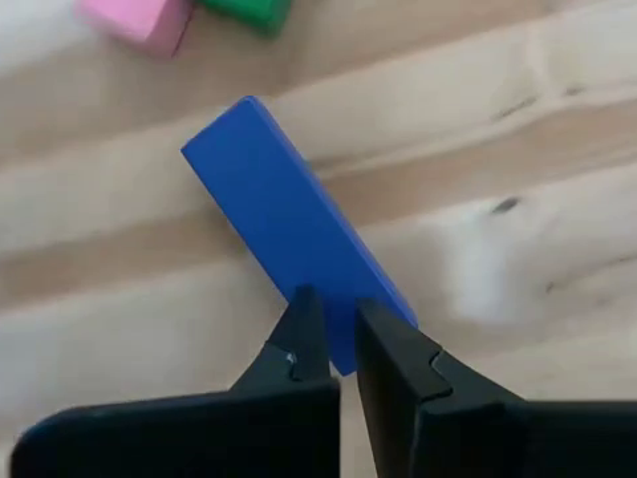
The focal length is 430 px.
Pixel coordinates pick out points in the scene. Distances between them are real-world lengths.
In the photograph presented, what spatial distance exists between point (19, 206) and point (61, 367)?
0.166 ft

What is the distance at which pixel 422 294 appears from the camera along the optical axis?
0.120 m

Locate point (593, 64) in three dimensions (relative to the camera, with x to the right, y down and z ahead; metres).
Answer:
(0.072, -0.045, 0.111)

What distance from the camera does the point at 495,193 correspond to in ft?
0.379

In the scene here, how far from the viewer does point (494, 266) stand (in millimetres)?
117

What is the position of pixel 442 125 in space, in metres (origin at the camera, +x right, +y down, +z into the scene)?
(0.033, -0.031, 0.116)

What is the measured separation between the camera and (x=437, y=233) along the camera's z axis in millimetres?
118

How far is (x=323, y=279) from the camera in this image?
0.105 metres

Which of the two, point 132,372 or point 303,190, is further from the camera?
point 132,372

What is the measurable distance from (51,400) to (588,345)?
6.28 inches

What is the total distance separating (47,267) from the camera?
130 millimetres

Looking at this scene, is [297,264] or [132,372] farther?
[132,372]

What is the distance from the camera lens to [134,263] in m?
0.127

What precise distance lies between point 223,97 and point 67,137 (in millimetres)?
49

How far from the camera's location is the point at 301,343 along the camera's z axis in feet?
0.243

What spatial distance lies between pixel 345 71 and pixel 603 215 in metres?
0.079

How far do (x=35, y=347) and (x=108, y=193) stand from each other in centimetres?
5.4

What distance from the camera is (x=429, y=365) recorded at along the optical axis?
7.0cm

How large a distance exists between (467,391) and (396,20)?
0.096 m

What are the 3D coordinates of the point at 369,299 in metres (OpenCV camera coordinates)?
(0.012, 0.014, 0.103)
